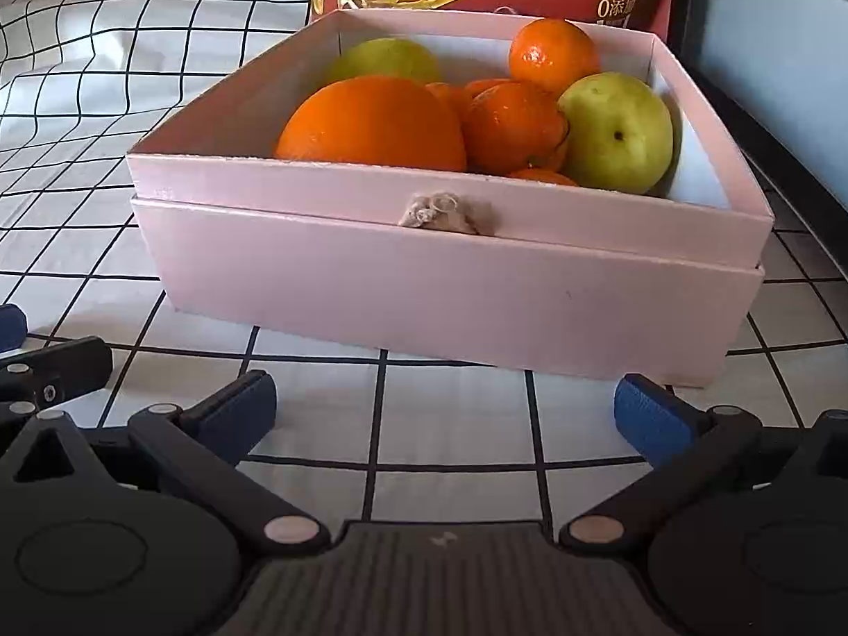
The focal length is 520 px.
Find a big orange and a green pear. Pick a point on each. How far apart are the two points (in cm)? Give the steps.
Big orange: at (382, 121), depth ~ 16.6 cm
Green pear: at (402, 58), depth ~ 25.5 cm
Difference in the image plane ~ 5.8 cm
Depth difference = 25.5 - 16.6 = 8.9 cm
Distance = sqrt(difference in the image plane**2 + depth difference**2) = sqrt(5.8**2 + 8.9**2) = 10.6 cm
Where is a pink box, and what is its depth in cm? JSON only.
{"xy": [583, 280], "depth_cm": 13.7}
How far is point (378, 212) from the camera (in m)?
0.14
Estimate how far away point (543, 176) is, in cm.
18.6
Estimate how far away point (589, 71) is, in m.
0.24
